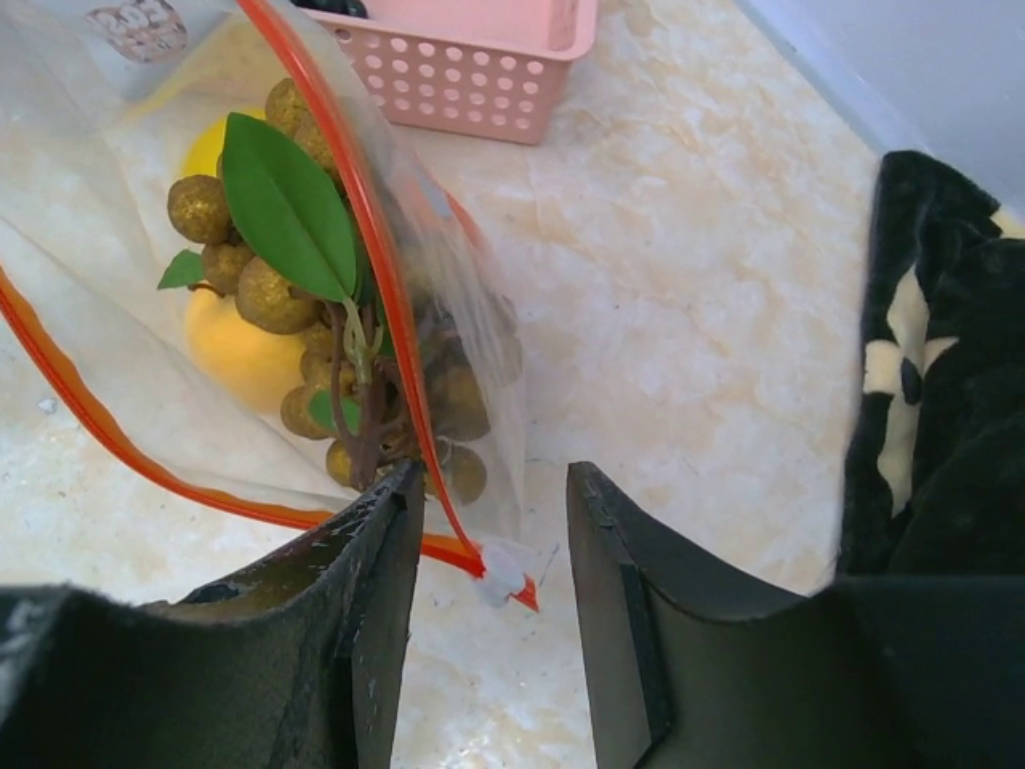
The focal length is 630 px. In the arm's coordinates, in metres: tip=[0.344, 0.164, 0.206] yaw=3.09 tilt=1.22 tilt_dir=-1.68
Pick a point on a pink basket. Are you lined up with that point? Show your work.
Pink basket: at (474, 68)
Going straight down, the gripper lands at: (442, 551)
Error right in the image ≈ 0.003 m
Error up in the image ≈ 0.252 m
Image right, in the arm's axes = (cos(yaw), sin(yaw)) = (cos(3.09), sin(3.09)) = (-0.999, 0.052)
Image up, in the arm's axes = (-sin(yaw), cos(yaw)) = (-0.052, -0.999)
Move = error right · image right + error up · image up = 0.003 · (-0.999, 0.052) + 0.252 · (-0.052, -0.999) = (-0.016, -0.252) m
New position = tip + move = (0.344, 0.164) + (-0.016, -0.252) = (0.328, -0.088) m
Distance to move = √((-0.016)² + (-0.252)²) = 0.253 m
Lined up (within 0.02 m)? 0.253 ≥ 0.02, so no
